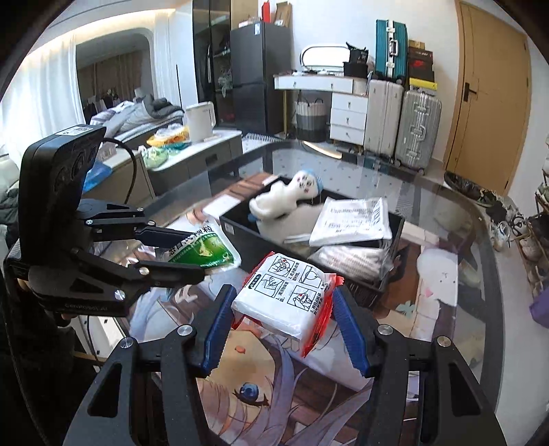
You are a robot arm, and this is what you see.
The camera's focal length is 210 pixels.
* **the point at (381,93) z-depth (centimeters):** 134
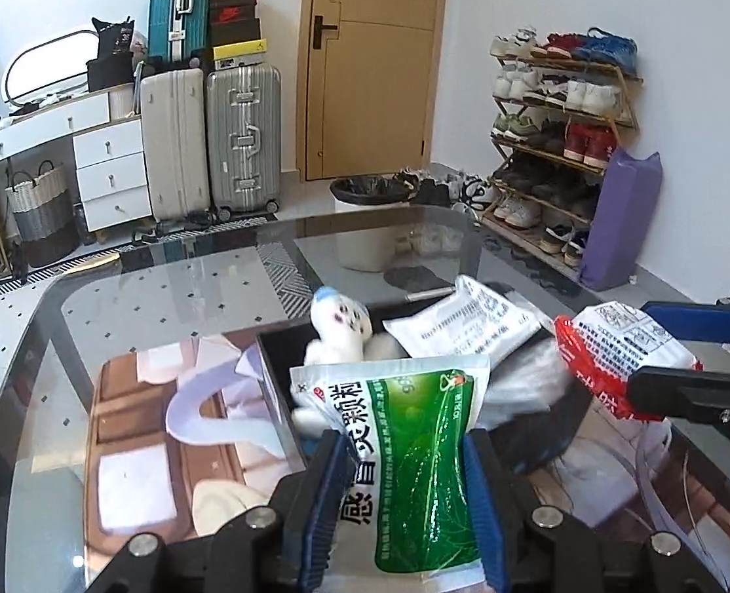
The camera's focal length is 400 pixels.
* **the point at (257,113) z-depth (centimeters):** 168
